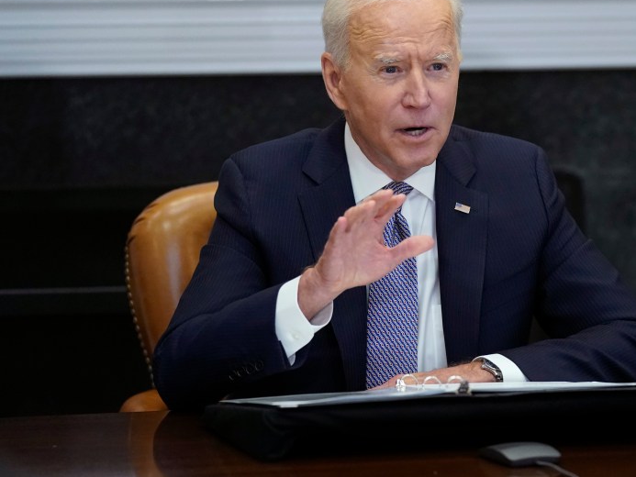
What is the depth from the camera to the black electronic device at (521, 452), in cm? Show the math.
Opposite edges: (484, 456), (560, 452)
Physical size across the view ~ 8.4 cm
Size in pixels = sqrt((560 - 484)**2 + (456 - 452)**2) = 76 px
Focal length ~ 4920 px
Depth = focal length * physical size / size in pixels = 4920 * 8.4 / 76 = 543.8 cm
